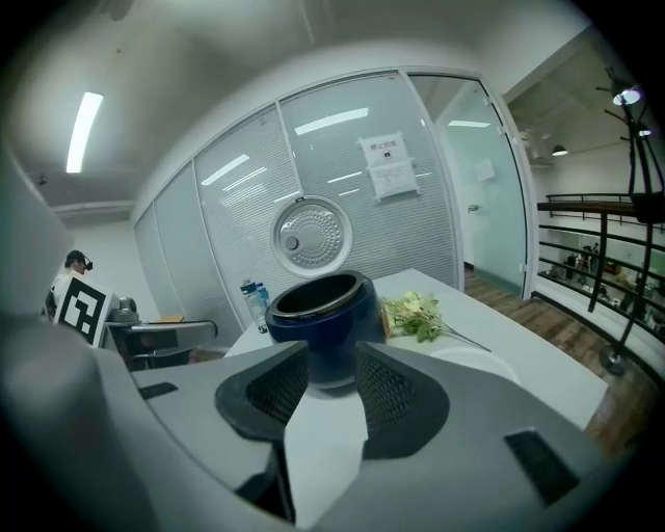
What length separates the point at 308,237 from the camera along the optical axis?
0.50 metres

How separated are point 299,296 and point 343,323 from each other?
241 millimetres

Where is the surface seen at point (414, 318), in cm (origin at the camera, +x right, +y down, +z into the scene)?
(24.0, 15.5, 40.7)

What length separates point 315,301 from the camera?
1.605 ft

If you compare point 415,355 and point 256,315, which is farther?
point 256,315

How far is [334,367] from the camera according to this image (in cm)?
25.9

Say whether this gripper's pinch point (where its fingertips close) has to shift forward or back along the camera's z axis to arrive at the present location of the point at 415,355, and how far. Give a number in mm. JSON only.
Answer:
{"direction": "back", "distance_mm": 32}

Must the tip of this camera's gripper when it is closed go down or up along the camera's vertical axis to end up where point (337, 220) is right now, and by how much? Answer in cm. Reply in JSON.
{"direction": "up", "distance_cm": 19.3}

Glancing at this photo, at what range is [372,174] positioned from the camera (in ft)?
3.34

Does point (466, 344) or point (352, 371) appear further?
point (466, 344)

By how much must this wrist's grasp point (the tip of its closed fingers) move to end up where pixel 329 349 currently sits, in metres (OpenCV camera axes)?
(0.006, 0.096, 0.148)

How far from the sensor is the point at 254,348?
552 mm

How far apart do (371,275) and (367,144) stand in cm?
99.7

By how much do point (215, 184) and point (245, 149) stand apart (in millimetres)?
455

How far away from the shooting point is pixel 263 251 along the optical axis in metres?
1.29

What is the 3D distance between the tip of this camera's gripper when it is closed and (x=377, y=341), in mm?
241

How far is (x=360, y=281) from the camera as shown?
342 mm

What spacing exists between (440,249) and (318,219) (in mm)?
1076

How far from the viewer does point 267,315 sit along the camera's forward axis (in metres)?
0.33

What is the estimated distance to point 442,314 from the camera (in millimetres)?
444

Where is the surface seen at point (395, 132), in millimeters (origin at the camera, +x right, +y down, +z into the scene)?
(482, -985, 912)

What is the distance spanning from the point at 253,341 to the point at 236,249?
3.361 ft

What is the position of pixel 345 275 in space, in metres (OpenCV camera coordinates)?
(0.041, 0.031, 0.432)

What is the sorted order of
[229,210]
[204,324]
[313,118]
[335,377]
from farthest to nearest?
[229,210] > [313,118] > [335,377] > [204,324]

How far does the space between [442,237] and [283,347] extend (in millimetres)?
1343

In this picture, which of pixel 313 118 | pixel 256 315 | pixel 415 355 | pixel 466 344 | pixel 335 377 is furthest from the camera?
pixel 313 118

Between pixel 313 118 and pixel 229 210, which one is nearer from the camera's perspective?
pixel 313 118
